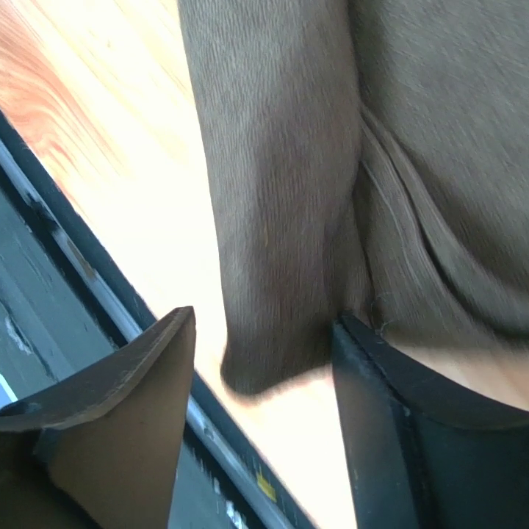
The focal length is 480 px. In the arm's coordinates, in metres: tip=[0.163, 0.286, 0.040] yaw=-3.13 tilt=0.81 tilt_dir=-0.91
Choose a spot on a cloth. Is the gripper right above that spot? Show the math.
Cloth: at (474, 149)
Going straight down, the gripper lands at: (263, 317)
Gap right in the image ≈ 0.053 m
Gap up in the image ≈ 0.051 m
Image right, in the arm's axes = (cos(yaw), sin(yaw)) = (cos(-3.13), sin(-3.13)) = (-1.000, -0.012)
Image up, in the arm's axes = (-sin(yaw), cos(yaw)) = (0.012, -1.000)
Move = gap right × image right + gap up × image up = 0.053 × (-1.000, -0.012) + 0.051 × (0.012, -1.000) = (-0.052, -0.052) m
Target = tip + move = (0.163, 0.286) + (-0.052, -0.052) = (0.111, 0.234) m
Distance to move = √((-0.052)² + (-0.052)²) = 0.074 m
Lined up (within 0.02 m)? 0.074 ≥ 0.02, so no
